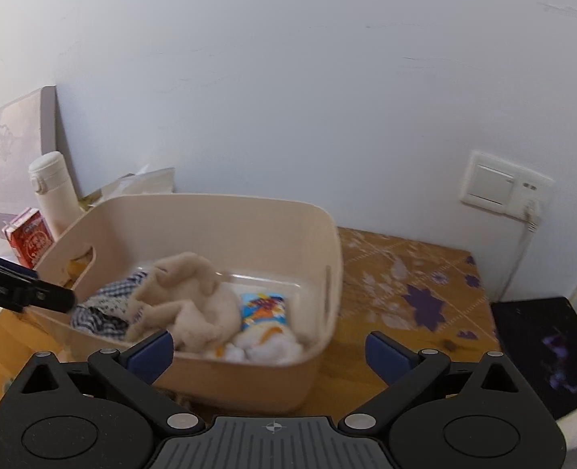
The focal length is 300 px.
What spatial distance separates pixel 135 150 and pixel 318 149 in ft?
1.108

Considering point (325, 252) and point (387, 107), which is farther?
point (387, 107)

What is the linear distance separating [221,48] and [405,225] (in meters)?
0.403

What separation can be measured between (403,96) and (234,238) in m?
0.303

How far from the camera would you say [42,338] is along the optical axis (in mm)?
290

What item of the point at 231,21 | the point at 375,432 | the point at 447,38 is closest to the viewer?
the point at 375,432

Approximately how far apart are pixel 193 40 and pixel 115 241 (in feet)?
1.059

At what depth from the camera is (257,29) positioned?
35.9 centimetres

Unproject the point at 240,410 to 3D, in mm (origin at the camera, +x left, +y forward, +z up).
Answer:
(43, 240, -159)

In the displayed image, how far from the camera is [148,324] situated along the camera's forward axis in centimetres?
24.2

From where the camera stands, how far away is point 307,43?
1.179ft

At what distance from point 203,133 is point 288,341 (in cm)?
36.7

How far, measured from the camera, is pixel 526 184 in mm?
375

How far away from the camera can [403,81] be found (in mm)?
361

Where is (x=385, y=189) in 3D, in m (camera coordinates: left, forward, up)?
(-0.151, 0.457, 0.072)

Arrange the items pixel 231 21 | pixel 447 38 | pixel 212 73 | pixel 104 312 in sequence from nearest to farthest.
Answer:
pixel 104 312 < pixel 447 38 < pixel 231 21 < pixel 212 73

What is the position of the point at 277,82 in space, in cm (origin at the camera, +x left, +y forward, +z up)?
(1.3, 40.0, 22.1)

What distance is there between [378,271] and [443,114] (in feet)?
0.823

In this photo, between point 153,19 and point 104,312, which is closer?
point 104,312

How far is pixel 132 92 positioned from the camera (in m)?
0.441

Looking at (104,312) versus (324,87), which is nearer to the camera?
(104,312)

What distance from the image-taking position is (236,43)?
14.78 inches

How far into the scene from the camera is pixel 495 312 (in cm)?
42.6
